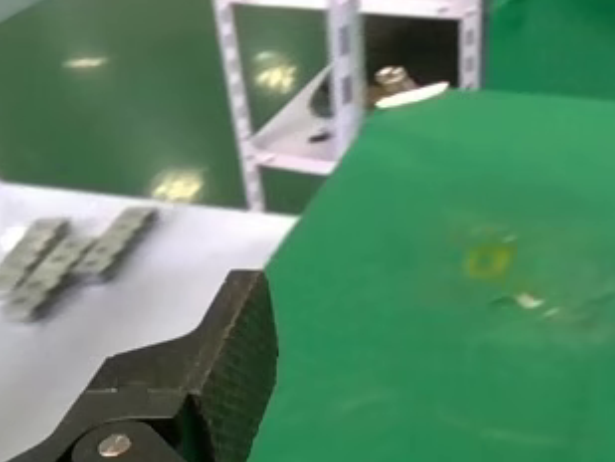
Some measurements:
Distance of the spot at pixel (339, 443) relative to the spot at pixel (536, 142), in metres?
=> 0.389 m
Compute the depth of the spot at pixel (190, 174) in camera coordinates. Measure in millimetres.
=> 2380 mm
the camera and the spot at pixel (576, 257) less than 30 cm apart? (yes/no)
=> No
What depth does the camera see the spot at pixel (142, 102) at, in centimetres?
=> 276.0 cm
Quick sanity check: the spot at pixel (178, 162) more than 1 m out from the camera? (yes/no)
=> Yes
